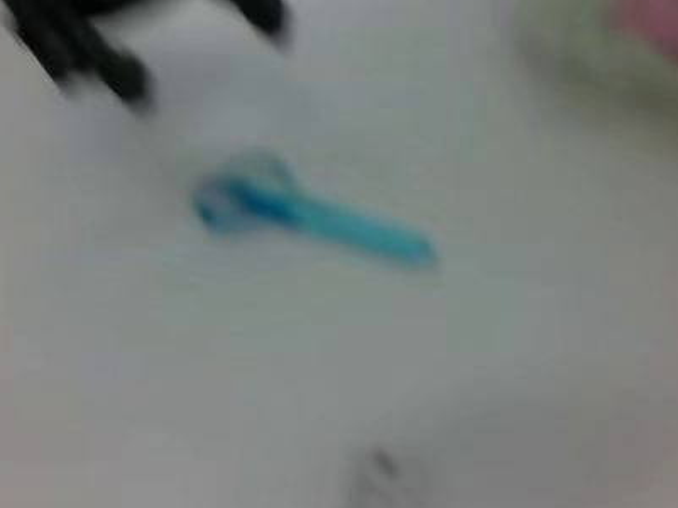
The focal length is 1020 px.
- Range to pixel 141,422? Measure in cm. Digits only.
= 40.7
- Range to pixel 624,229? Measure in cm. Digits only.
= 43.9
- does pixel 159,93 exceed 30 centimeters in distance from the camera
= yes
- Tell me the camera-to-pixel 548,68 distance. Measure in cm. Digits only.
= 54.6
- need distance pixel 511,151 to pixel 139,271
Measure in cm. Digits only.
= 18.7
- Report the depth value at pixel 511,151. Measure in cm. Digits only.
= 49.6
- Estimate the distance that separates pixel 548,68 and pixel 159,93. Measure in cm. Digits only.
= 22.5
